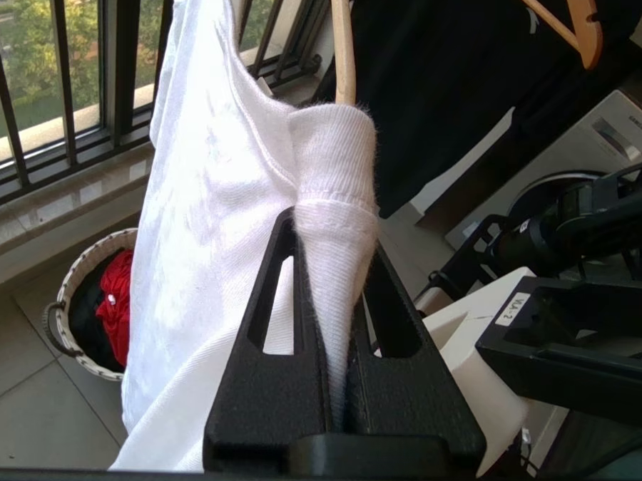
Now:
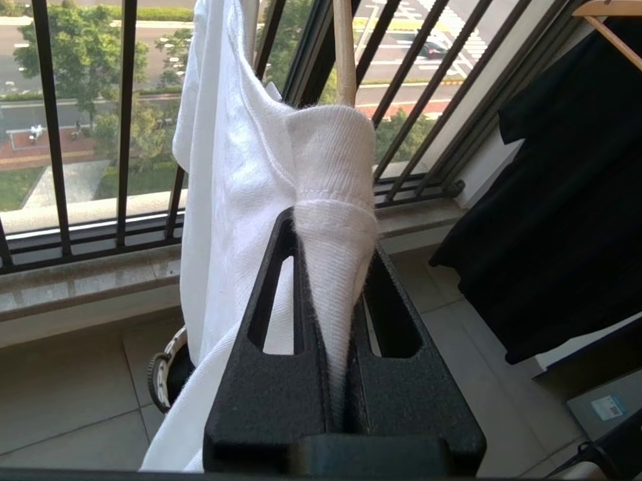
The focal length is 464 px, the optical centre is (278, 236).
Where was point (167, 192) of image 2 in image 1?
[8, 136]
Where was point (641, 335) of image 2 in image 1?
[491, 164]
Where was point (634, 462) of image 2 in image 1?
[469, 277]
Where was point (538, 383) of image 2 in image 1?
[420, 227]
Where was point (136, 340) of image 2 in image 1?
[29, 297]
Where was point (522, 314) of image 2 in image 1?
[383, 173]
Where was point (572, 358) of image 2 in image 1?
[442, 199]
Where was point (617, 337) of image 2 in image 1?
[472, 171]
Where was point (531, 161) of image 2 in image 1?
[359, 25]
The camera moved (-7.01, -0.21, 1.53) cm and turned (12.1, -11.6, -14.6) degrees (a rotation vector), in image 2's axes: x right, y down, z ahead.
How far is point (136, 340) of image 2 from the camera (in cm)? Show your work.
Match in image 1: (29, 297)
Lens distortion: small
Corrected for the turn = (29, 297) rotated by (-12.1, 11.6, 14.6) degrees = (114, 339)
Parallax in x = 114 − 136 = -22 px
Pixels from centre = 114 − 278 = -164 px
Depth = (focal length × move right − pixels from centre × move ahead) / parallax = (464 × (-7.01) − (-164) × 1.53) / (-22) = (-3252.64 − (-250.92)) / (-22) = -3001.72 / (-22) = 136.4 cm
